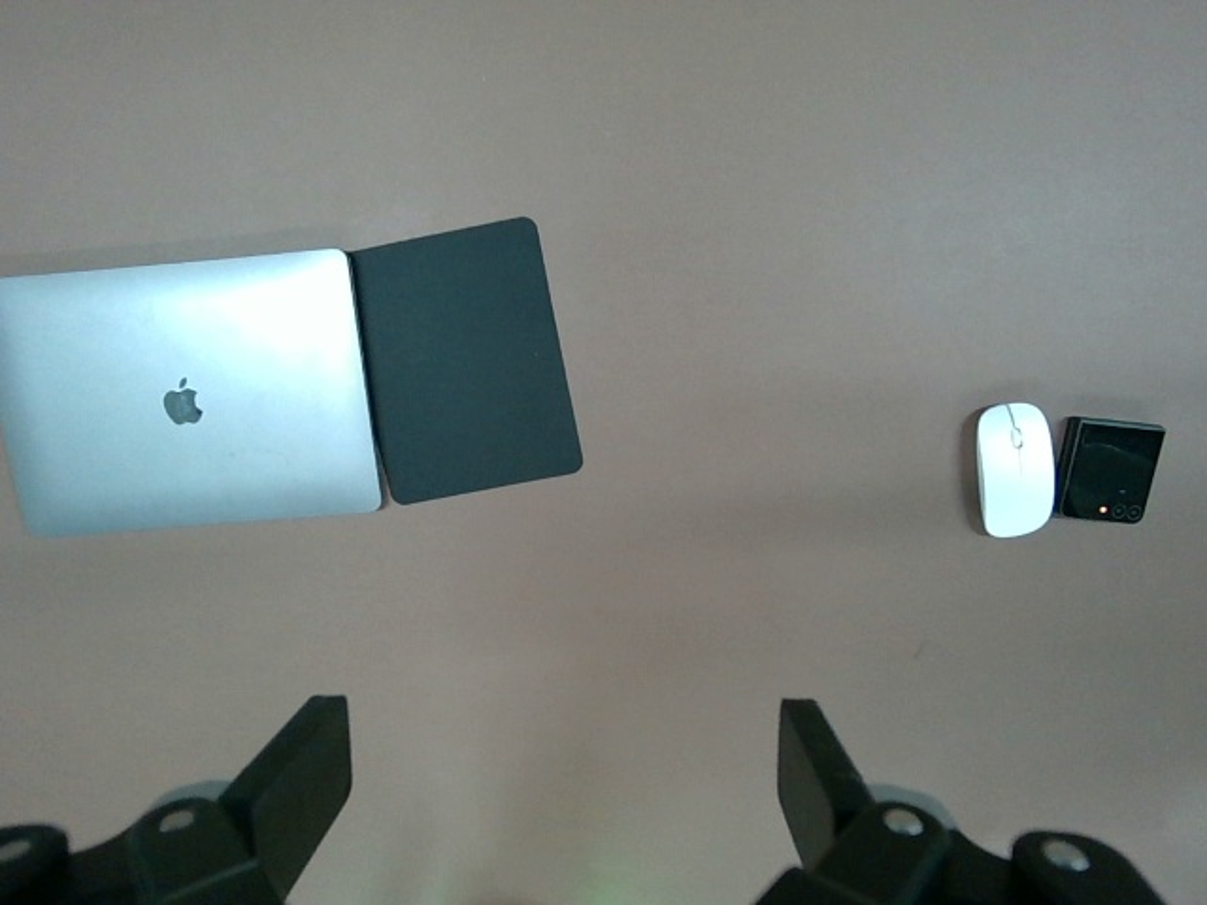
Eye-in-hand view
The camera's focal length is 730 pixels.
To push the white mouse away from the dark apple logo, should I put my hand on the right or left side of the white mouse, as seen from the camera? left
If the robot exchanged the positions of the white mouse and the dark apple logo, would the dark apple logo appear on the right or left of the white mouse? right
